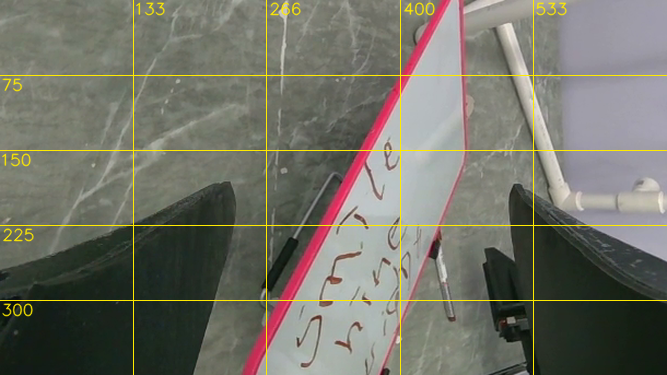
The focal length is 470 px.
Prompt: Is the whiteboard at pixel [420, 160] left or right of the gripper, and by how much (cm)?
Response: Right: 3.2 cm.

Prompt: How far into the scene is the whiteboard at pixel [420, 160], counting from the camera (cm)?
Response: Roughly 42.6 cm.

